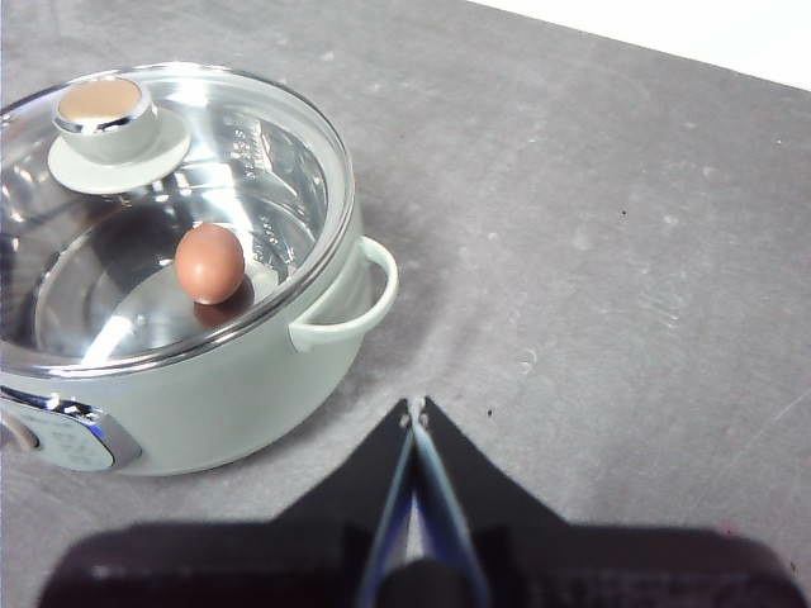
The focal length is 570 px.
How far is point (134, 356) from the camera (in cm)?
25.5
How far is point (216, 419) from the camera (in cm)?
30.0
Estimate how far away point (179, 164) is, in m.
0.289
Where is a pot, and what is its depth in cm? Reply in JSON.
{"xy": [190, 392], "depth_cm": 27.5}
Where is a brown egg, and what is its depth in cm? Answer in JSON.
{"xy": [209, 261], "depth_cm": 35.9}
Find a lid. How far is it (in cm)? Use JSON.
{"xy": [252, 164], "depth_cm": 40.5}
